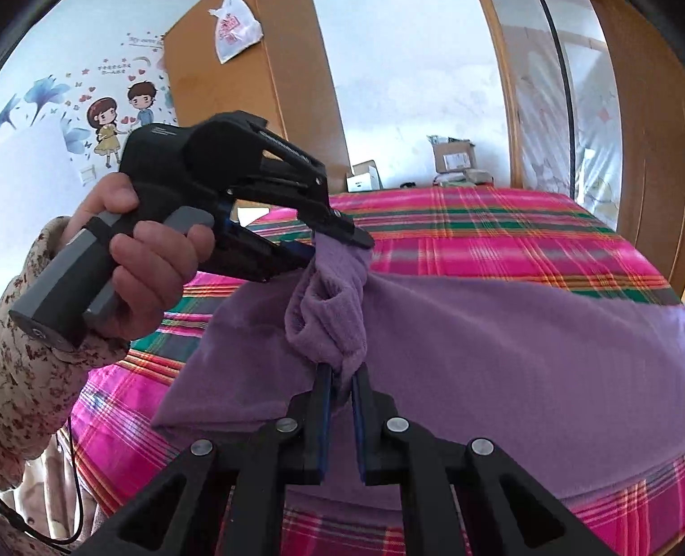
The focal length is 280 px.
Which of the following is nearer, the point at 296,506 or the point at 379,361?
the point at 296,506

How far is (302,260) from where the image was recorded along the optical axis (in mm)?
213

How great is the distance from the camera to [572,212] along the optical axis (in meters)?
0.39

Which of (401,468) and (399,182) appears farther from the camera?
(399,182)

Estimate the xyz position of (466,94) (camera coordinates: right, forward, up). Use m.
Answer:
(0.638, 1.100, 0.974)

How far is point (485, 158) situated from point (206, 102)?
1.53m

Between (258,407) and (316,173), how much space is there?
0.15 m

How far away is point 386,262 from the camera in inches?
12.90

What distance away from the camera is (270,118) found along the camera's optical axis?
3.536ft

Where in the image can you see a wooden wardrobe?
(254,96)

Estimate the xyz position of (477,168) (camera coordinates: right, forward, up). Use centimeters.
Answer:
(72.0, 127.7, 60.0)

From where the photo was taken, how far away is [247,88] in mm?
1024

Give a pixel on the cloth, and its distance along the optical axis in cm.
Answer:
(501, 342), 16.1 cm

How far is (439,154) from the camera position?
124.8cm

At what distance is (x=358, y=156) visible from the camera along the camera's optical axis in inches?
62.38

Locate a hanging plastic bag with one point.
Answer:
(235, 28)

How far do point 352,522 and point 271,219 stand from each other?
0.61m

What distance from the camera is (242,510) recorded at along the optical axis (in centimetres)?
4.1

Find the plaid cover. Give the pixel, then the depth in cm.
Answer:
(501,235), 34.3 cm

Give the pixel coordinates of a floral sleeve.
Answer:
(25, 365)

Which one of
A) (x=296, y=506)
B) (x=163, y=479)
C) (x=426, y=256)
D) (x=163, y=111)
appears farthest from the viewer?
(x=163, y=111)

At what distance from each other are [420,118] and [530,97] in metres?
0.75
